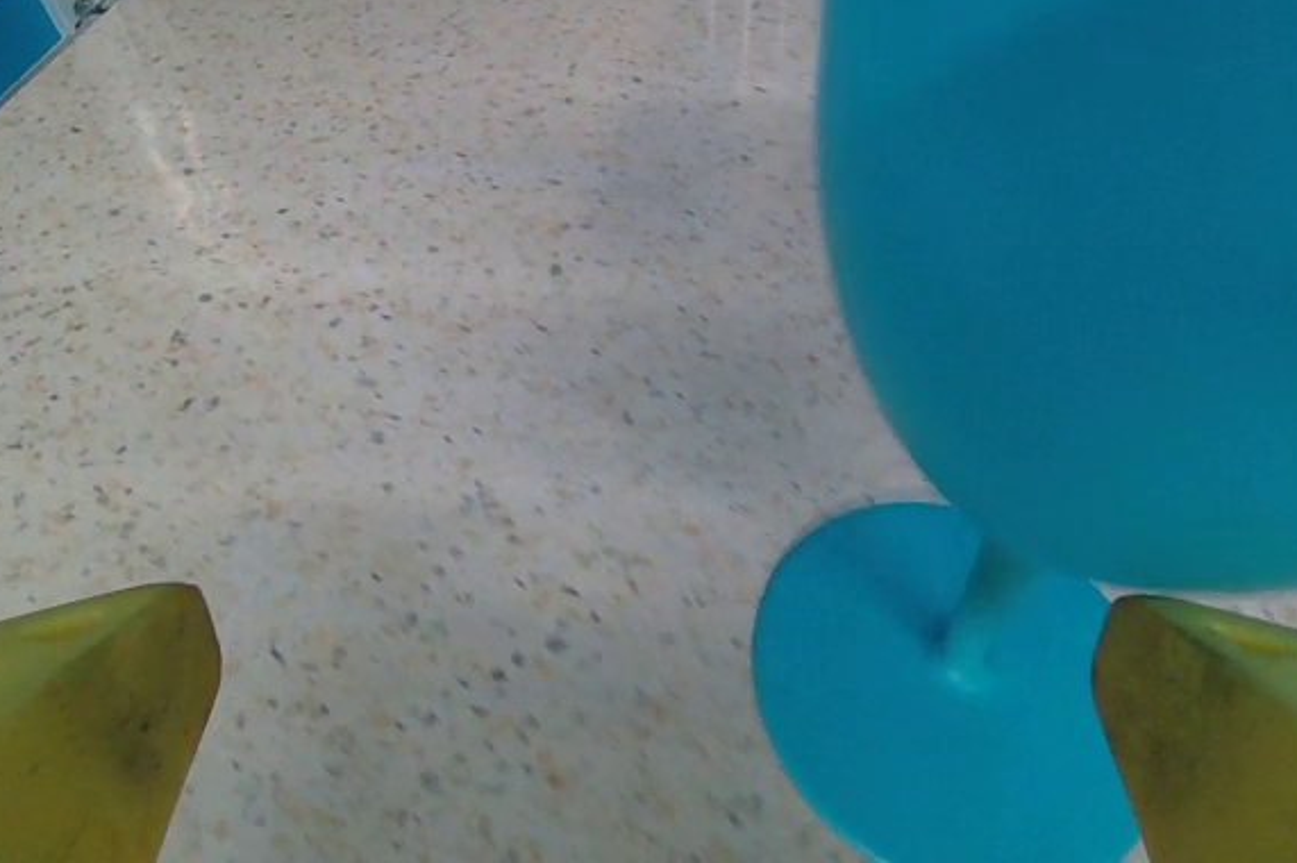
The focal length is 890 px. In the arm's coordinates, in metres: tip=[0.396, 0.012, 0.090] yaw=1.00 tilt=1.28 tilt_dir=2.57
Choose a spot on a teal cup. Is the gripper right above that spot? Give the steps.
Teal cup: at (1093, 160)
Where the gripper would land: (652, 861)
Offset right in the picture ≈ 0.027 m
Offset up in the picture ≈ 0.002 m
Picture right, in the arm's axes = (cos(yaw), sin(yaw)) = (cos(1.00), sin(1.00)) = (0.540, 0.841)
Picture up, in the arm's axes = (-sin(yaw), cos(yaw)) = (-0.841, 0.540)
Move = offset right × picture right + offset up × picture up = 0.027 × (0.540, 0.841) + 0.002 × (-0.841, 0.540) = (0.013, 0.024) m
Goal = tip + move = (0.396, 0.012) + (0.013, 0.024) = (0.409, 0.036) m
Distance to move = √(0.013² + 0.024²) = 0.027 m
Lined up (within 0.02 m)? 0.027 ≥ 0.02, so no
